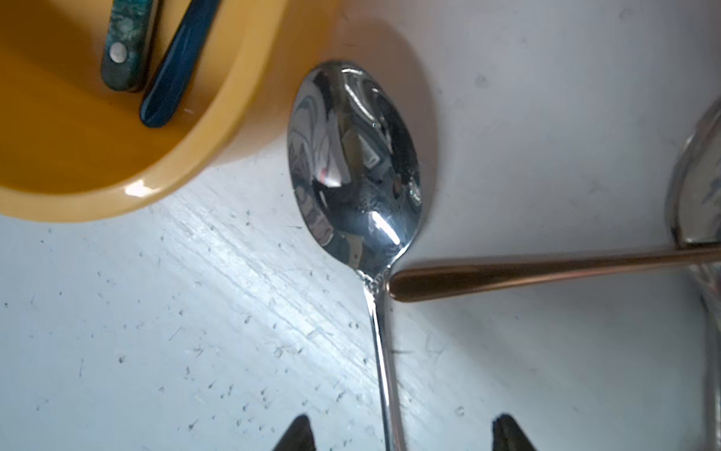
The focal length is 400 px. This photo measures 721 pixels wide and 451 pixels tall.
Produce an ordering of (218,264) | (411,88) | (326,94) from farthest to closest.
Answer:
(218,264), (411,88), (326,94)

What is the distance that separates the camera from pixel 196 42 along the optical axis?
13.7cm

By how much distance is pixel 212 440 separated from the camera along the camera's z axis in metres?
0.165

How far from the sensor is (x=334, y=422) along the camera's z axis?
15.6 centimetres

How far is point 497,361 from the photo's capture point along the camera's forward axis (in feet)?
0.466

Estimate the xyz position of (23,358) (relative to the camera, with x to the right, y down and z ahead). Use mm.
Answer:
(-134, 49, 174)

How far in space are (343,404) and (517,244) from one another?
0.085 m

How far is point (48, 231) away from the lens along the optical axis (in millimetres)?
164

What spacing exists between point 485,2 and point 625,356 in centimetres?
12.4

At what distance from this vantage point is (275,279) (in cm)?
15.1

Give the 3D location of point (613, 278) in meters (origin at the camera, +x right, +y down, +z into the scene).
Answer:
(0.088, 0.017, 0.131)

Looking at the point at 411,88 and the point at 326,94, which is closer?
the point at 326,94

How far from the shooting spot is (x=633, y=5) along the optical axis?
118 millimetres

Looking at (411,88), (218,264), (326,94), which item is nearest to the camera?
(326,94)

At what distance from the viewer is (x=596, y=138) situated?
125 mm

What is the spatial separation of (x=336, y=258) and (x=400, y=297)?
0.027 meters

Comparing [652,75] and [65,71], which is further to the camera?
[65,71]

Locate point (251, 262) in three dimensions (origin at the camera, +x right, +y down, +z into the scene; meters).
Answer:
(-0.040, 0.012, 0.152)

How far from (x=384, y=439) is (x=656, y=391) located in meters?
0.100

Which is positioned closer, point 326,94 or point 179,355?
point 326,94

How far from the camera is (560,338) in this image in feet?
0.449

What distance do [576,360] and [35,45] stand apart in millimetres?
219

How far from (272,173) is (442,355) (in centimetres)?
8.7
